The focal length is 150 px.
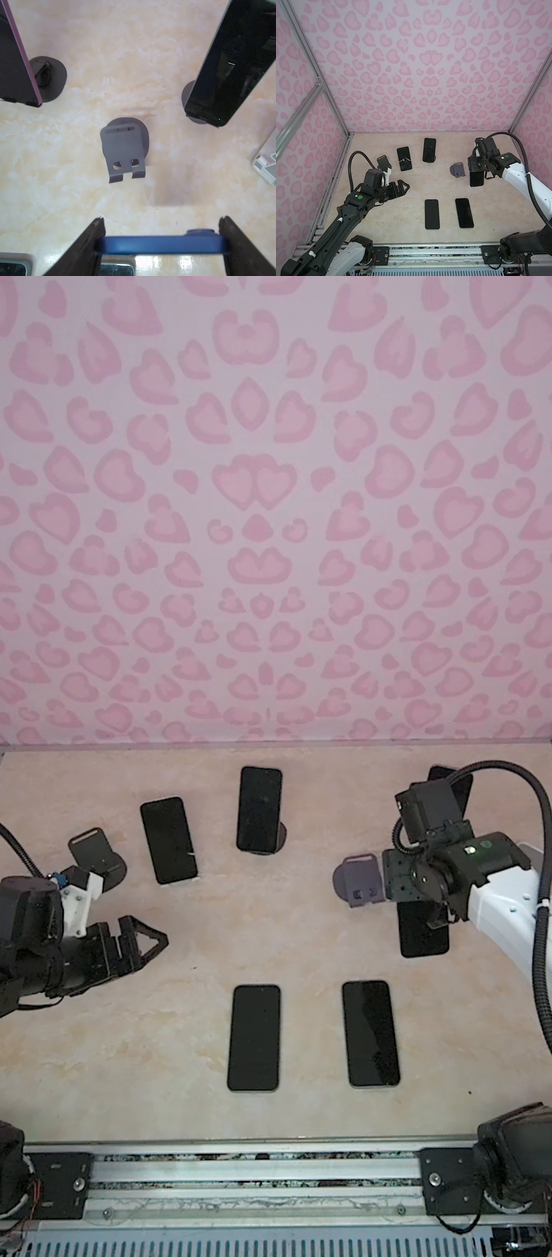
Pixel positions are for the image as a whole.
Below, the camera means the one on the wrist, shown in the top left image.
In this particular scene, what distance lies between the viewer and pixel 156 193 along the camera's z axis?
263mm

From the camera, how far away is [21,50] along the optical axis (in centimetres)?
22.3

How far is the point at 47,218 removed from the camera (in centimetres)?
27.5

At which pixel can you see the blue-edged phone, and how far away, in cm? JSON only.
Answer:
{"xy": [160, 245], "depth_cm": 7.1}

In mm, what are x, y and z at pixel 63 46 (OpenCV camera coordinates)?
(-139, -163, 321)

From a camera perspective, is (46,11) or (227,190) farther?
(46,11)

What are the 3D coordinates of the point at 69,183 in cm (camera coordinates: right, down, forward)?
(-11.3, 7.2, 28.0)

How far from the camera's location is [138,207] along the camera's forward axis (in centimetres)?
26.2

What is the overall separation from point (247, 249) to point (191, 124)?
0.230 meters

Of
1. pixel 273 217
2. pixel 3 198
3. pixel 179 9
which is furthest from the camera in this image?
pixel 179 9

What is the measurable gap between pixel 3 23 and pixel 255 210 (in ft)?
1.418

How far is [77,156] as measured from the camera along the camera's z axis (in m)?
0.286

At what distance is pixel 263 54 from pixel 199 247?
188 millimetres

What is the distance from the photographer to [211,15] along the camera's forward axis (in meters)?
0.304

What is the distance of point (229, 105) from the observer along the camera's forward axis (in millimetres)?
201

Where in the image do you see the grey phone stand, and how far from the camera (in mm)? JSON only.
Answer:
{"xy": [123, 153], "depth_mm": 243}

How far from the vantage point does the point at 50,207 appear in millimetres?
278

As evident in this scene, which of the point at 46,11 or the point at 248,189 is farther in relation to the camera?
the point at 46,11

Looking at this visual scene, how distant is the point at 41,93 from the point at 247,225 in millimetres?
423
